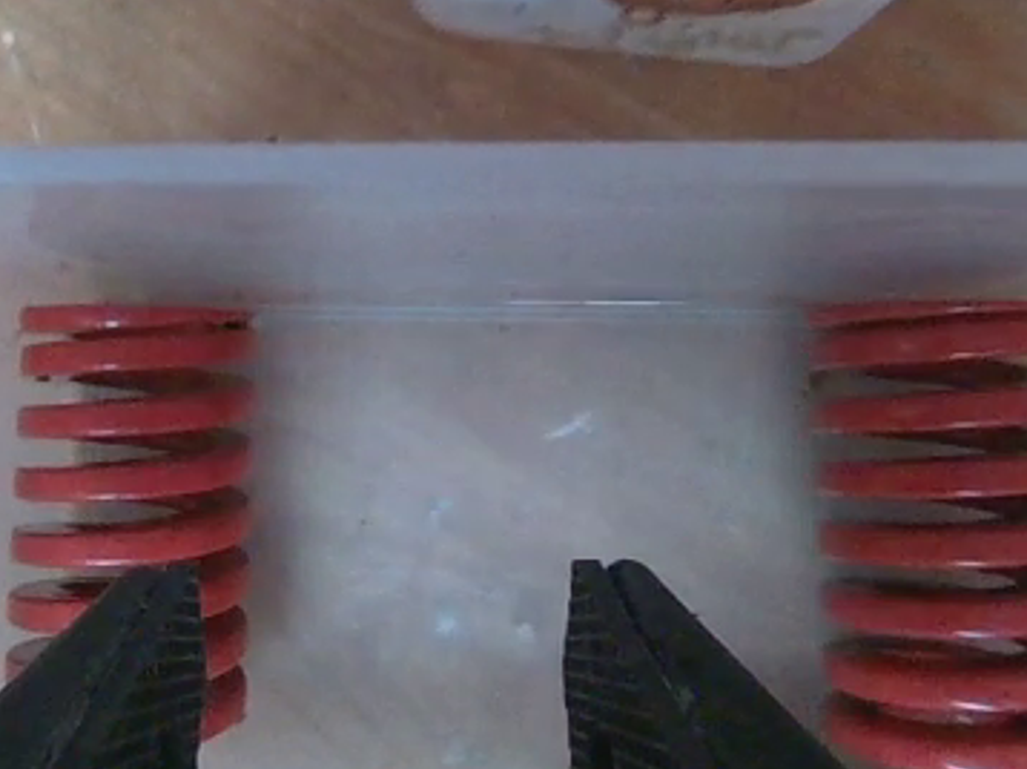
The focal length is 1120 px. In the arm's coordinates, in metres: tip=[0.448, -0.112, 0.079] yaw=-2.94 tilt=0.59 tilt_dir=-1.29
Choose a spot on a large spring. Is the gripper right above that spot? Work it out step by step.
Large spring: at (965, 667)
Going straight down, the gripper lands at: (407, 535)
Error right in the picture: about 0.061 m
Error up in the picture: about -0.010 m
Picture right, in the arm's axes = (cos(yaw), sin(yaw)) = (cos(-2.94), sin(-2.94)) = (-0.980, -0.200)
Picture up, in the arm's axes = (-sin(yaw), cos(yaw)) = (0.200, -0.980)
Move = error right * picture right + error up * picture up = 0.061 * (-0.980, -0.200) + (-0.010) * (0.200, -0.980) = (-0.062, -0.002) m
Goal = tip + move = (0.448, -0.112) + (-0.062, -0.002) = (0.386, -0.114) m
Distance to move = sqrt((-0.062)^2 + (-0.002)^2) = 0.062 m
Lined up (within 0.02 m)? 0.062 >= 0.02, so no
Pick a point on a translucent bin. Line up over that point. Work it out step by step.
Translucent bin: at (532, 365)
Going straight down, the gripper lands at: (407, 535)
Error right in the picture: about 0.018 m
Error up in the picture: about 0.023 m
Picture right, in the arm's axes = (cos(yaw), sin(yaw)) = (cos(-2.94), sin(-2.94)) = (-0.980, -0.200)
Picture up, in the arm's axes = (-sin(yaw), cos(yaw)) = (0.200, -0.980)
Move = error right * picture right + error up * picture up = 0.018 * (-0.980, -0.200) + 0.023 * (0.200, -0.980) = (-0.013, -0.026) m
Goal = tip + move = (0.448, -0.112) + (-0.013, -0.026) = (0.435, -0.138) m
Distance to move = sqrt((-0.013)^2 + (-0.026)^2) = 0.029 m
Lined up to begin with (within 0.02 m)? 0.029 >= 0.02, so no
